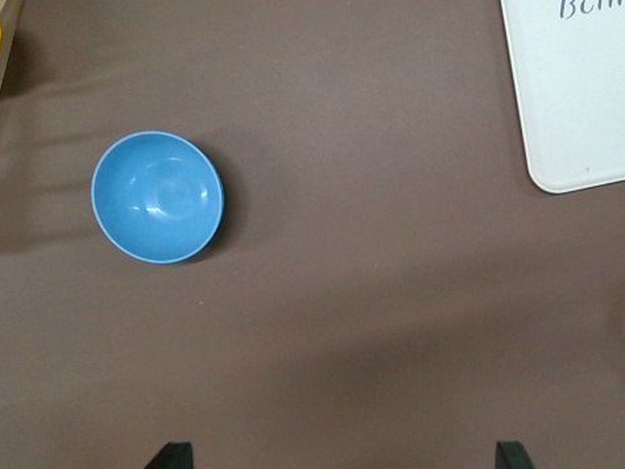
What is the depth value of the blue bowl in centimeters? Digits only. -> 55.5
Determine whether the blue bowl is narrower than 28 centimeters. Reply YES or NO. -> YES
